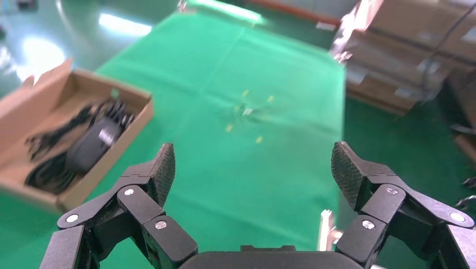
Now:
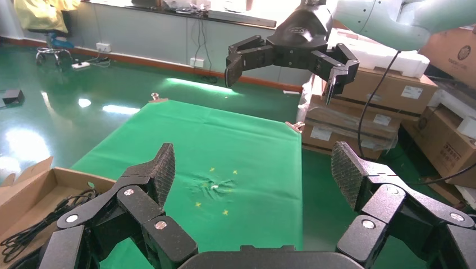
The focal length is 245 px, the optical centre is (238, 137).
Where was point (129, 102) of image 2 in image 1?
[148, 19]
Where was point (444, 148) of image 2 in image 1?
out of view
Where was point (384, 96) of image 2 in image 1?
[442, 36]
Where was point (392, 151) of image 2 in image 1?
[428, 103]
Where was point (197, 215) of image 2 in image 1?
[228, 139]
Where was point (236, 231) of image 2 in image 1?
[269, 160]
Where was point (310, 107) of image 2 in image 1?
[348, 44]
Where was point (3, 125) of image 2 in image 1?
[18, 31]
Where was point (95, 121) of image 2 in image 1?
[113, 37]
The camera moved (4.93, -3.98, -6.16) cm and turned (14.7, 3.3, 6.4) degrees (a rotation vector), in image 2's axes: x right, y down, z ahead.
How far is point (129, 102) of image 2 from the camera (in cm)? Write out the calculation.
Match in image 1: (148, 19)
Lens distortion: small
With the camera's turn undone = (148, 19) rotated by (-14.7, -3.3, -6.4) degrees = (131, 98)
Disparity in y = 98 - 102 = -4 px, too small to triangulate
Depth ≈ 249.5 cm
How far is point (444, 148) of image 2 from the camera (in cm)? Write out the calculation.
Match in image 1: out of view, so can't triangulate
Depth ≈ 175.2 cm
